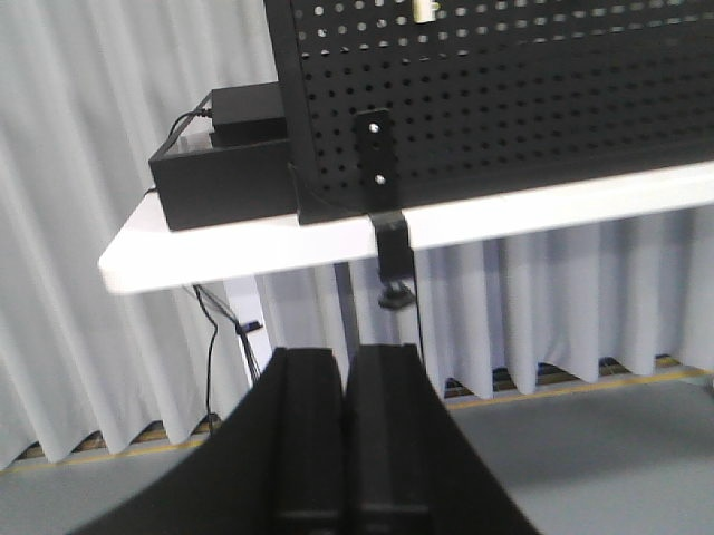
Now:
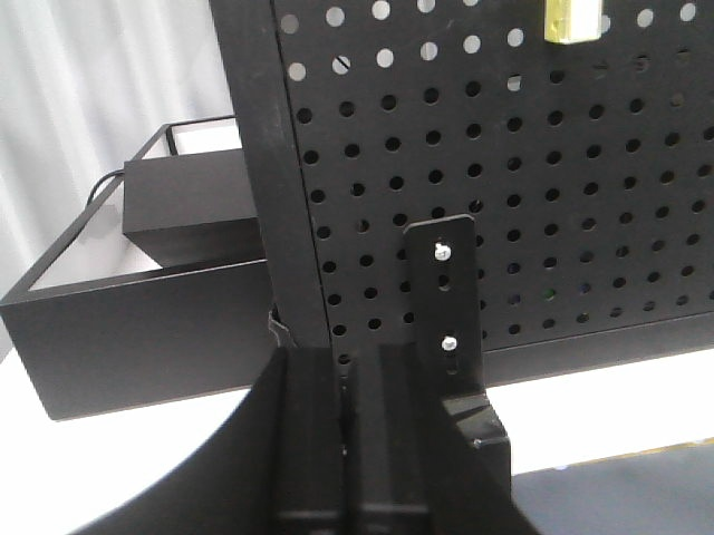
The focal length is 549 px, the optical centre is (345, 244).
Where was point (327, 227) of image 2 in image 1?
[317, 114]
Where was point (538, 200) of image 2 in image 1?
[419, 101]
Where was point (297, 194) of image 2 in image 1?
[302, 96]
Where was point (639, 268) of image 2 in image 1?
[476, 140]
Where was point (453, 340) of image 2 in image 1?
[382, 178]
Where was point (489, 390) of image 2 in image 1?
[403, 209]
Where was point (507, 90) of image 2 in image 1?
[399, 45]
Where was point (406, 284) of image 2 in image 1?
[356, 146]
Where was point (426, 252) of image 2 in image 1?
[366, 128]
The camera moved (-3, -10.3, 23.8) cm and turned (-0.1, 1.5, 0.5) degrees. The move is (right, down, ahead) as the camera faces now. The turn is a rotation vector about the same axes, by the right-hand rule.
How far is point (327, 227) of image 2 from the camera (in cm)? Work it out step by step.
In image 1: (317, 114)
Lens distortion: small
With the camera's turn undone = (317, 114) rotated by (0.1, -1.5, -0.5) degrees = (301, 113)
Disparity in y = 113 − 227 = -114 px
Pixels from centre = 113 − 244 = -131 px
Depth = (focal length × move down − pixels from centre × move ahead) ÷ disparity = (549 × (-10.3) − (-131) × 23.8) ÷ (-114) = (-5654.7 − (-3117.8)) ÷ (-114) = -2536.9 ÷ (-114) = 22.3 cm
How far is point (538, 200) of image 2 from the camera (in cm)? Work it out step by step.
In image 1: (419, 101)
Lens distortion: small
With the camera's turn undone = (419, 101) rotated by (0.1, -1.5, -0.5) degrees = (403, 100)
Disparity in x = 403 − 538 = -135 px
Pixels from centre = 403 − 345 = 58 px
Depth = (focal length × move right − pixels from centre × move ahead) ÷ disparity = (549 × (-3) − 58 × 23.8) ÷ (-135) = (-1647 − 1380.4) ÷ (-135) = -3027.4 ÷ (-135) = 22.4 cm
